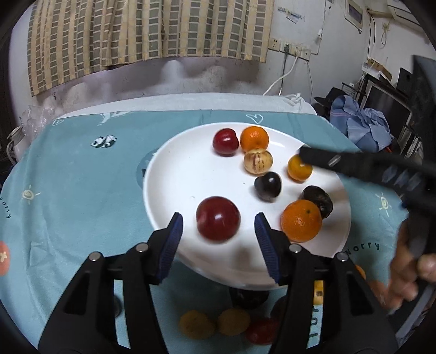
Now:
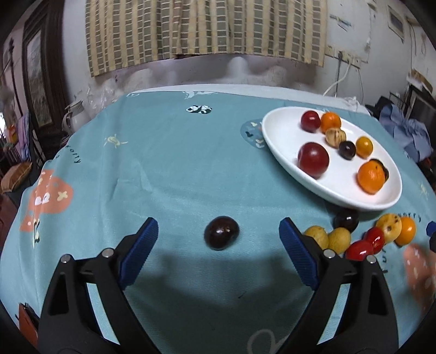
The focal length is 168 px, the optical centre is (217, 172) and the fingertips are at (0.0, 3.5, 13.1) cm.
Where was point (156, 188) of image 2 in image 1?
[57, 252]
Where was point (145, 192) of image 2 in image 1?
[50, 256]
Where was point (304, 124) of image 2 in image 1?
[217, 147]
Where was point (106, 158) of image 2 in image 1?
[23, 218]
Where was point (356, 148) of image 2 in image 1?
[286, 173]
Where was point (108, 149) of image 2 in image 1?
[23, 207]
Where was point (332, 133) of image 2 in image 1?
[250, 159]
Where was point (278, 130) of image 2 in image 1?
[179, 162]
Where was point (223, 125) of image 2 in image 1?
[120, 163]
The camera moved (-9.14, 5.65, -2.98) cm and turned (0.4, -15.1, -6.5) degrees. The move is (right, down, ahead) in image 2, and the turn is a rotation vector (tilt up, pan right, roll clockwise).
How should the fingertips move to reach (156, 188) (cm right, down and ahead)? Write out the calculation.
Match in image 1: (57, 252)
Lens distortion: too large to triangulate
Depth by eye ≈ 18.3 cm
Right of the camera ≈ -7.0 cm
Down from the camera ≈ 1.7 cm
Offset = (right, down, depth) - fingertips = (-7.0, 1.7, 18.3) - (0.0, 3.5, 13.1) = (-7.0, -1.8, 5.2) cm
Would closing now pinch that exact spot? no
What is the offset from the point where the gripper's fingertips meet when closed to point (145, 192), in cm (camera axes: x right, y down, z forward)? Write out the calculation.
Match in image 1: (50, 256)
Lens distortion: too large to triangulate
Depth by eye ≈ 17.7 cm
Right of the camera ≈ -8.3 cm
Down from the camera ≈ 2.2 cm
Offset = (right, down, depth) - fingertips = (-8.3, 2.2, 17.7) - (0.0, 3.5, 13.1) = (-8.3, -1.3, 4.6) cm
Would closing now pinch that exact spot? no
